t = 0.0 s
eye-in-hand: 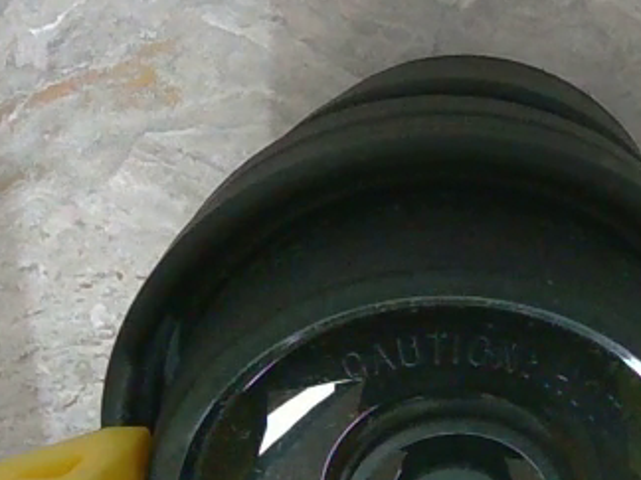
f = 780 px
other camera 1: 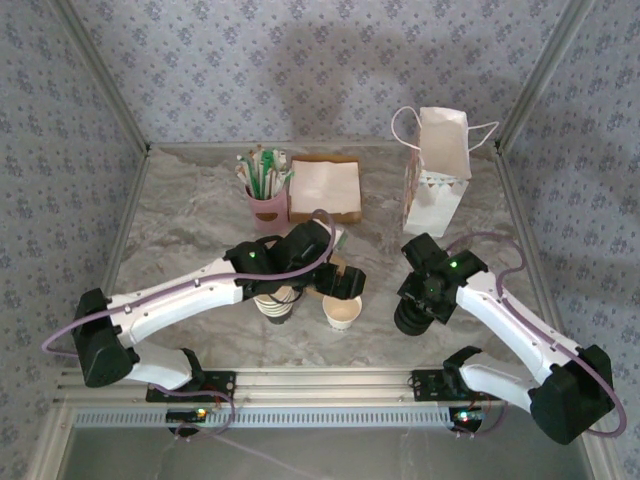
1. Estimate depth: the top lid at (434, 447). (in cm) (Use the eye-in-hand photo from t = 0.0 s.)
8.4
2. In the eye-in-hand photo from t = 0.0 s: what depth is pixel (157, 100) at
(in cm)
17.8
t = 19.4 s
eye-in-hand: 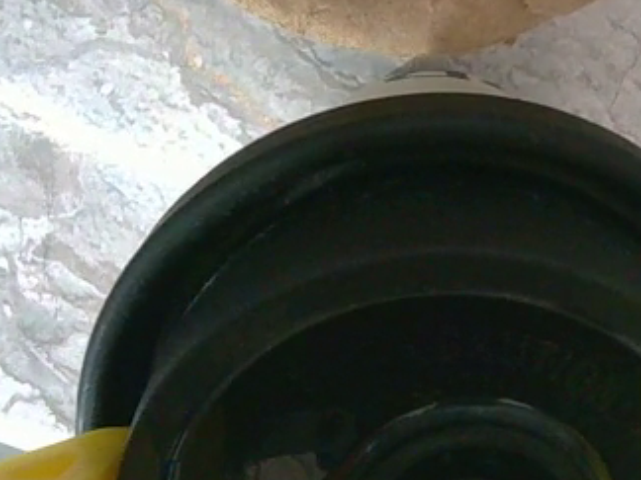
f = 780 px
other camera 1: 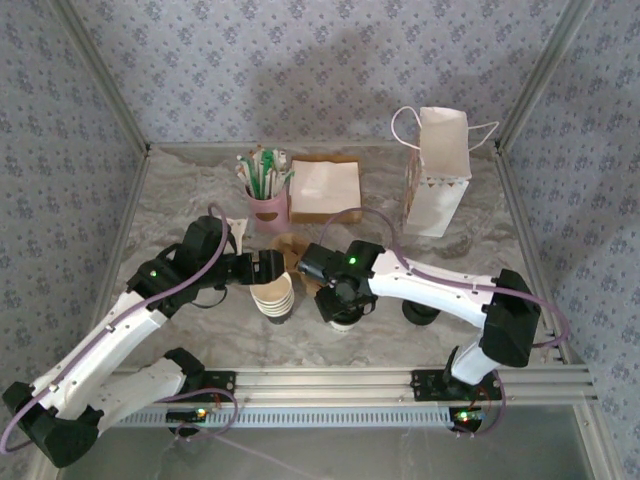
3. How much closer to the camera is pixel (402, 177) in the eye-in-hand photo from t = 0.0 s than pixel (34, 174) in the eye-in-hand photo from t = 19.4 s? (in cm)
11.7
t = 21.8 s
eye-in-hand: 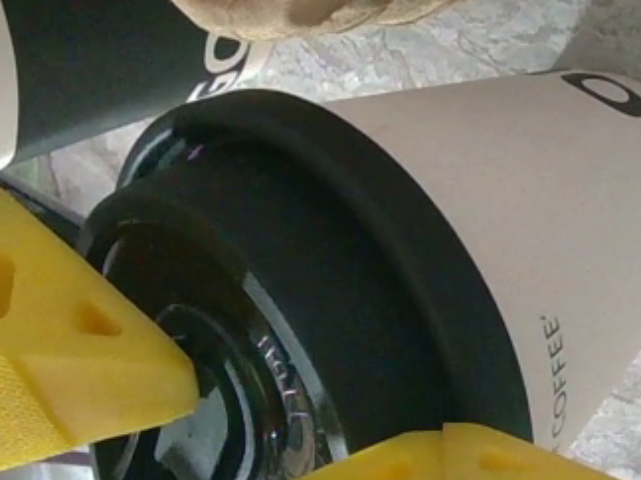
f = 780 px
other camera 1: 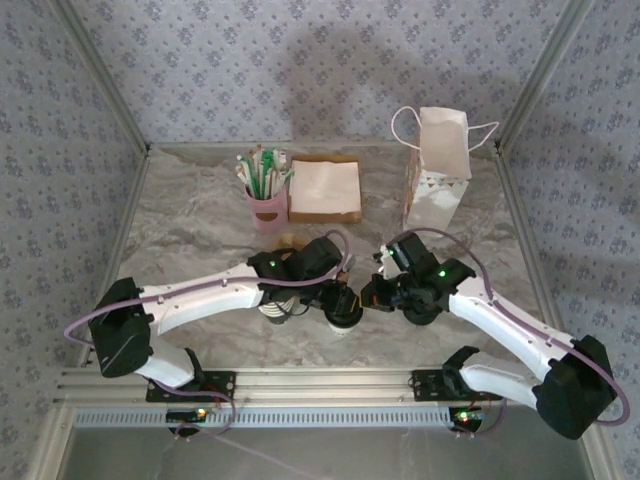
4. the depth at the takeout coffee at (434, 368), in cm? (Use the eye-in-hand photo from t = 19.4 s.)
7.5
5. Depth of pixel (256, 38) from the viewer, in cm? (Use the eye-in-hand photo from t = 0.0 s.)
16.8
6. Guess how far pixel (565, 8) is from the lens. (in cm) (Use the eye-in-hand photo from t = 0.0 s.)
15.0
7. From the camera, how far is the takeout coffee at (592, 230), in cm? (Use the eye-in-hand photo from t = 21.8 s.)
12.1
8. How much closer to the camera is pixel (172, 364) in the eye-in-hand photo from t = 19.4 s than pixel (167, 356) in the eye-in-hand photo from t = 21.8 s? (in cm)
3.0
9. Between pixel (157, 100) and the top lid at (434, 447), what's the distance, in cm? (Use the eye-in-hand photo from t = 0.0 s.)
11.9
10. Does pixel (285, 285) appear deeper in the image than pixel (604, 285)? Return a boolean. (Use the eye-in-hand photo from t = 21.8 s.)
False
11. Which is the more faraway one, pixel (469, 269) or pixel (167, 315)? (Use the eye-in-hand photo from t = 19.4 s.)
pixel (167, 315)
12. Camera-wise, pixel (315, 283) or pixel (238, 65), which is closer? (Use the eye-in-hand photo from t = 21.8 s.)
pixel (315, 283)
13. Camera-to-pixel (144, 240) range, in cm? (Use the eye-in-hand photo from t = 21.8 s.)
11.7
